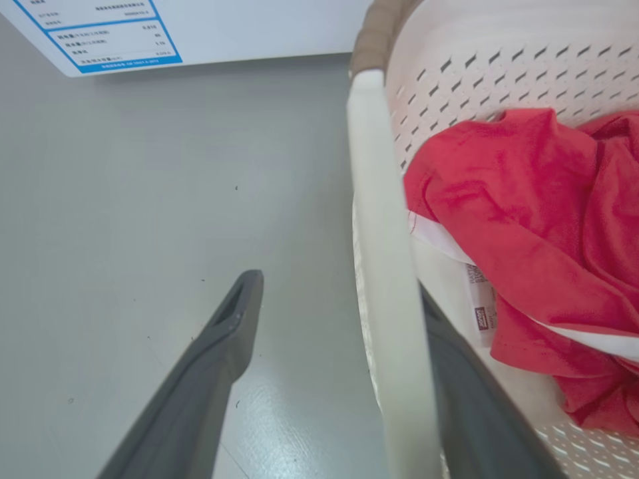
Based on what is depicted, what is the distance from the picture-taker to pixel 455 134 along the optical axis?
19.9 centimetres

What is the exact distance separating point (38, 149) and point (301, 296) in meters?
0.219

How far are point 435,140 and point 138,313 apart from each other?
0.226 meters

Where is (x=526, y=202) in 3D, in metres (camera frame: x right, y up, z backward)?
(0.130, 0.023, -0.198)

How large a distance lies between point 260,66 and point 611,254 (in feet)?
0.860

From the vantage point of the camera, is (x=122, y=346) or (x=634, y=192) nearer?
(x=634, y=192)

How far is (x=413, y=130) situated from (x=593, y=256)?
129 millimetres

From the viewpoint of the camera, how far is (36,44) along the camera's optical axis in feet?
0.634

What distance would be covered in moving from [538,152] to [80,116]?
0.320 m

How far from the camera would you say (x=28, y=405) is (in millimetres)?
214

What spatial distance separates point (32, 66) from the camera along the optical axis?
0.242m

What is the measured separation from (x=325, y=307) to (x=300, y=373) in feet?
0.152

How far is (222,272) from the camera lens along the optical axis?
0.226m

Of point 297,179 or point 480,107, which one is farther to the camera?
point 297,179

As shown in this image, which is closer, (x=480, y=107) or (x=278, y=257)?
(x=480, y=107)

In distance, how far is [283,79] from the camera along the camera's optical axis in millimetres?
242

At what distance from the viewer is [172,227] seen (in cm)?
22.9

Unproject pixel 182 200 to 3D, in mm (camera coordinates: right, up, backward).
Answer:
(-97, 28, -231)

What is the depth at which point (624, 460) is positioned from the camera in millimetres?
157

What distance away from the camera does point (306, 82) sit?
0.242 metres

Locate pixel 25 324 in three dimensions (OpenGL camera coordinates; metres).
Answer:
(-0.198, -0.058, -0.221)
